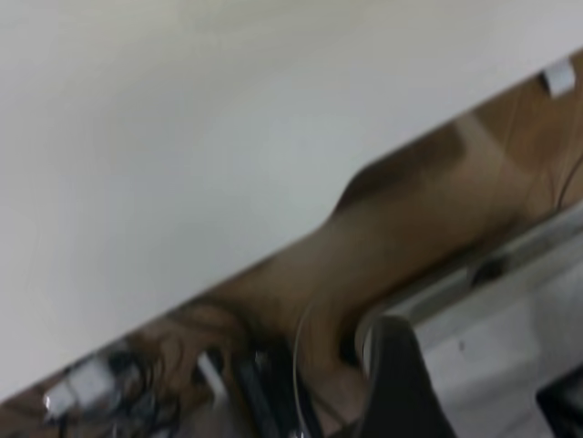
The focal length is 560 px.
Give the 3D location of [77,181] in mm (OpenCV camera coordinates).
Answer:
(-161, -33, 413)

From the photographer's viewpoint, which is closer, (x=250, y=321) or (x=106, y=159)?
(x=106, y=159)

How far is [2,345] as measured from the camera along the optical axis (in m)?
0.41

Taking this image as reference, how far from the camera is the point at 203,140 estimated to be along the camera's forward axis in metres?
0.42

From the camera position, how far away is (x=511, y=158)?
1.31 metres

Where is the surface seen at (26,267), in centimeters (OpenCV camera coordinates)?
(-19.6, 3.1, 40.9)

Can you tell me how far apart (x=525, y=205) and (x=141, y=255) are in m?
1.10

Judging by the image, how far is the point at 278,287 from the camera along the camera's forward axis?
125.3 cm

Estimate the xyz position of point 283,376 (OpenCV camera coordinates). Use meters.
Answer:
(-0.031, 0.334, 1.241)

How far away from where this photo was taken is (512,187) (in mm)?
1306

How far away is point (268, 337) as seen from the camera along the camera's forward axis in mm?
1246

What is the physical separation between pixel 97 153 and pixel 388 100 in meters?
0.22

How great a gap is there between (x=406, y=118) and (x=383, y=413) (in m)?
0.37

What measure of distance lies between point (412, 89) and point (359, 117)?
46 mm

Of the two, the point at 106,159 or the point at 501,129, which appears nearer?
the point at 106,159

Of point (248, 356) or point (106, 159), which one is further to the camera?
point (248, 356)

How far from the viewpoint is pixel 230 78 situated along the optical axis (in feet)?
1.39

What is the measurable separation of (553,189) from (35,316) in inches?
47.59

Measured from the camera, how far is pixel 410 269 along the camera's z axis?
127.8 cm

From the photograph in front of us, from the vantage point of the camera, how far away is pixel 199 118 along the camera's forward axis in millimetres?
420

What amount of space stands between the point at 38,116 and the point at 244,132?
150 millimetres
